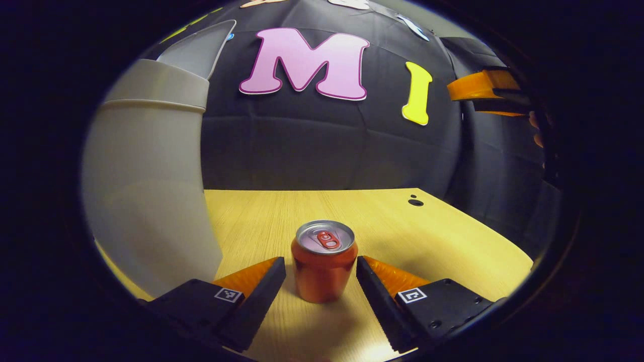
> distance camera the surface at column 264, row 177
(in centimeters) Digits only.
47.5
> I want to know how far the surface at column 263, row 103 is from the camera. (in centimeters) Digits only.
35.5
> What is the depth value of the bench near column 402, row 231? (in centimeters) Digits only.
33.1
> Looking at this photo, what's the depth of the pop can near column 325, row 261? (in centimeters) Digits only.
12.3
> which one is more distant the surface at column 316, row 82 or the surface at column 205, row 171
surface at column 205, row 171
